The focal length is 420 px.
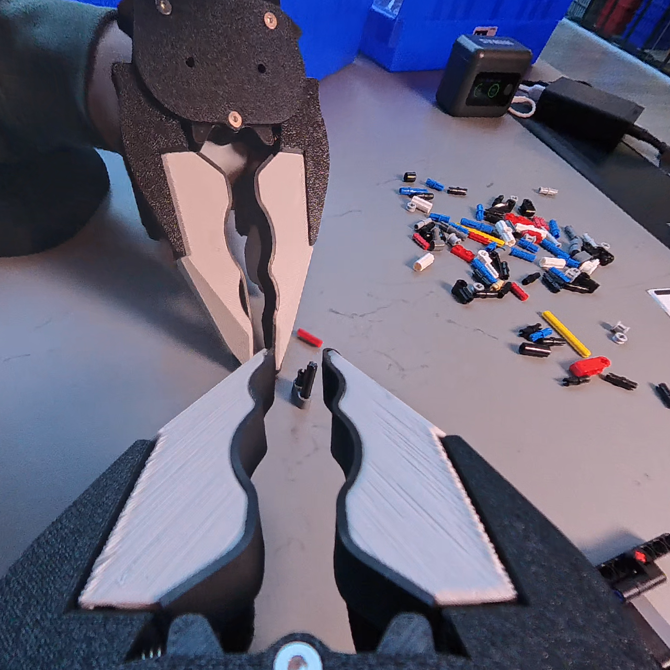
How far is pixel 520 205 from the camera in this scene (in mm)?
396

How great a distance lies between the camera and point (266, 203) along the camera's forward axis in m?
0.20

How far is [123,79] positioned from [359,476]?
0.18m

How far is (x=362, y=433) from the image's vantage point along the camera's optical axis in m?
0.10

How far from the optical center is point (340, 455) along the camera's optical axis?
0.11 metres

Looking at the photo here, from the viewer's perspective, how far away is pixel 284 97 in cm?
20.3

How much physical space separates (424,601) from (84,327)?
0.22 m

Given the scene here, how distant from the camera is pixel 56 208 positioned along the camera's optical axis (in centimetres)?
25.5

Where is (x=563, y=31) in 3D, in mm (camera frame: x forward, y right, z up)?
(4260, 1927, 2547)

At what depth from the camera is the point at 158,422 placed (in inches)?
7.32

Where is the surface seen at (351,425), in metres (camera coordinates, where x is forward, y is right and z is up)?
(0.099, 0.003, -0.022)

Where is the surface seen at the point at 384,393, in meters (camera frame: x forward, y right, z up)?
(0.110, 0.012, -0.016)

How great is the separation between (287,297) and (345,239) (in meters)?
0.12

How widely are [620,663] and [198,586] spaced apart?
0.195 ft

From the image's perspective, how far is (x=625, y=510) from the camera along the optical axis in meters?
0.20

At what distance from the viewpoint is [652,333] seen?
0.31 metres
